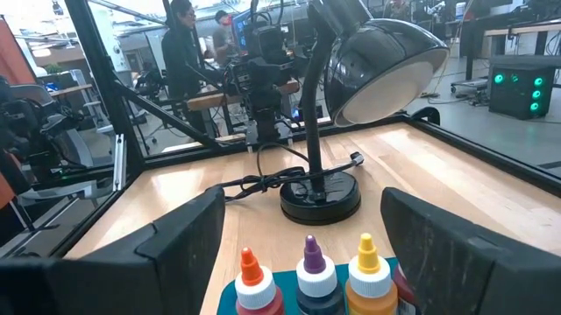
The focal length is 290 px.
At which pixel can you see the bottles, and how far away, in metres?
(313, 266), 0.190 metres

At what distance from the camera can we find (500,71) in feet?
9.825

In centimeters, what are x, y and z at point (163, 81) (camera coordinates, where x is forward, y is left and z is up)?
(210.1, 85.5, 55.8)

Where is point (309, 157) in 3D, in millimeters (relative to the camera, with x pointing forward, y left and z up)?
(465, -50, -1)

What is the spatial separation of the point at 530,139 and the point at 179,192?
115.73 inches

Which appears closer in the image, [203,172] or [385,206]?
[385,206]

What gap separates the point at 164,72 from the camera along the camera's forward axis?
2.070 m

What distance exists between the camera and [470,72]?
3.740m

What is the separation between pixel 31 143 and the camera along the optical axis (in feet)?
2.299

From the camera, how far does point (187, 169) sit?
0.718m

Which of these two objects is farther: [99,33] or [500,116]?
[500,116]

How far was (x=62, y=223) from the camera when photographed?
7.950ft

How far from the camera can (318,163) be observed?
464mm

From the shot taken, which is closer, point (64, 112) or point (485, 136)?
point (64, 112)

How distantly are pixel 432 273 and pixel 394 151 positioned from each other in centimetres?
55.4

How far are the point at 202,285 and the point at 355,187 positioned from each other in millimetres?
363

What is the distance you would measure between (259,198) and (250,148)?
26.1cm

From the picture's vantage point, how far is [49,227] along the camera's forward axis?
2.391 metres
